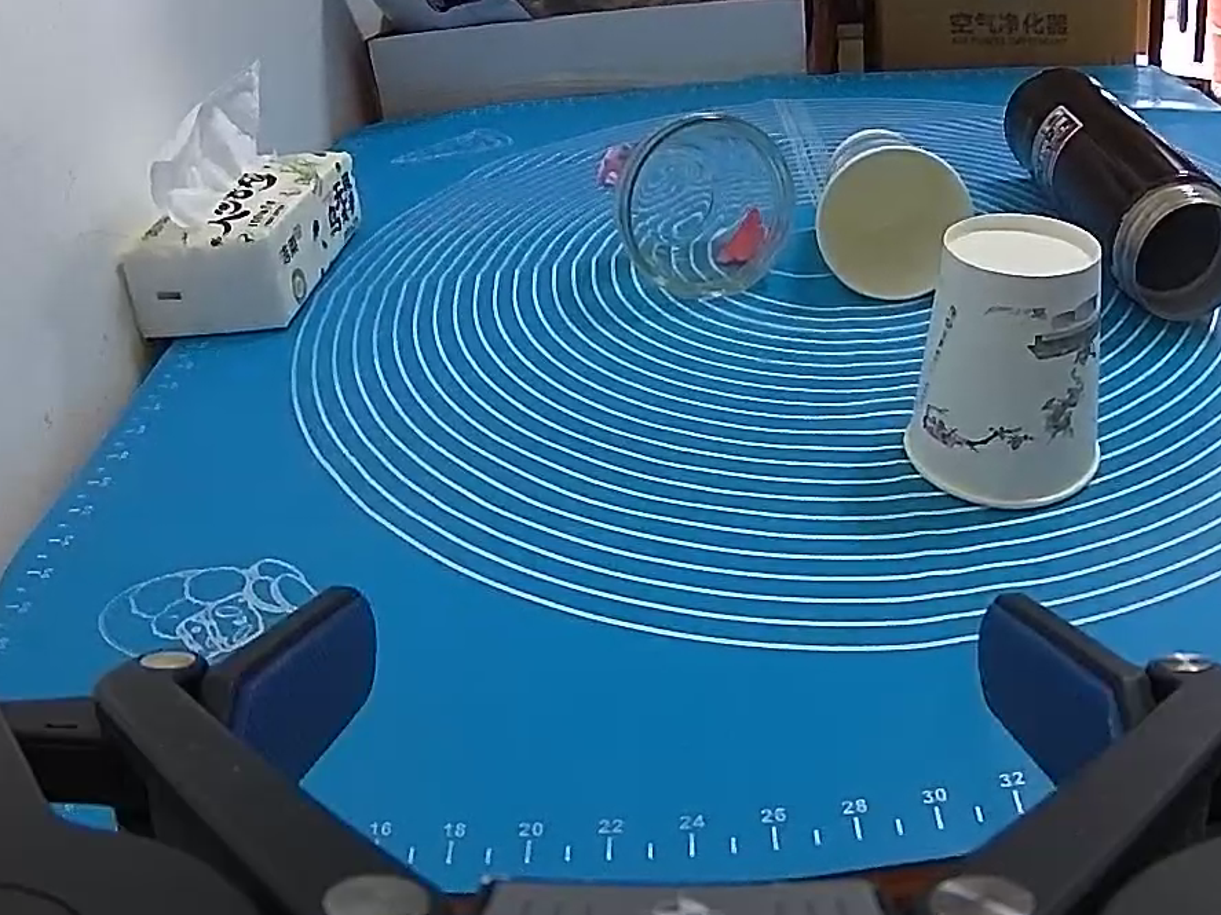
Question: If I poke the cup at x=1000, y=432 on its left side, will it slide toward the centre of the photo?
Answer: No.

Question: In standard image coordinates, is the x value of the cup at x=1000, y=432 greater than half the image width?
Answer: Yes.

